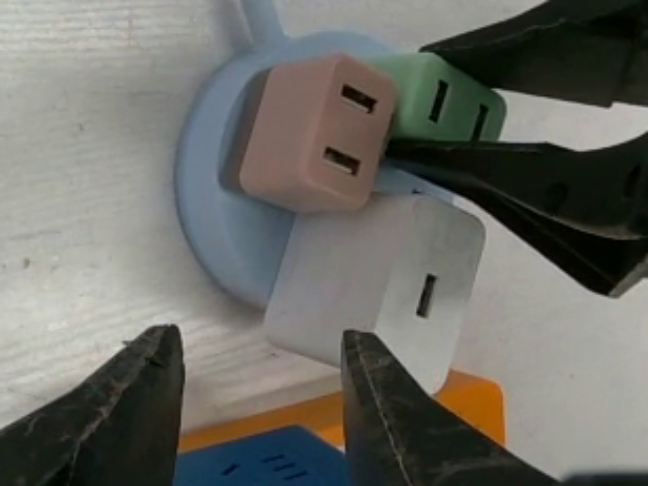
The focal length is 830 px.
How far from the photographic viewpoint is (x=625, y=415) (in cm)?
42.9

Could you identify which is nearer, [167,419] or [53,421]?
[53,421]

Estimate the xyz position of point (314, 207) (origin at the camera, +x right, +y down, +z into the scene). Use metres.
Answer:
(-0.003, -0.010, 0.243)

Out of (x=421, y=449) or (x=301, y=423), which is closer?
(x=421, y=449)

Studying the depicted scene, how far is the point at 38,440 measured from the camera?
9.1 cm

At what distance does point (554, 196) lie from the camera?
194 millimetres

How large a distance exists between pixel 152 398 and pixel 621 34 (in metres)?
0.14

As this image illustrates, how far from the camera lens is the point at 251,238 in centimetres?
26.6

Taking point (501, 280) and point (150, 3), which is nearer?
point (150, 3)

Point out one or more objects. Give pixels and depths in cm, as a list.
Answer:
- green plug [449,102]: 24.8 cm

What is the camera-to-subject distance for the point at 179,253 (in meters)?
0.28

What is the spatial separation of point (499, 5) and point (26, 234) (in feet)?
0.73

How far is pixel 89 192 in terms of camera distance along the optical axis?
26.4cm

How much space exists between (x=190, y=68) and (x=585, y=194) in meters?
0.15

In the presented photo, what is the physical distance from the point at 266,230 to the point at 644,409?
0.882ft

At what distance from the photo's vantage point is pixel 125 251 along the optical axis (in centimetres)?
27.2

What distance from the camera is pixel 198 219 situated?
0.27m

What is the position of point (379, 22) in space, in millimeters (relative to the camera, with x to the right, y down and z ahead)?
(21, -86, 325)
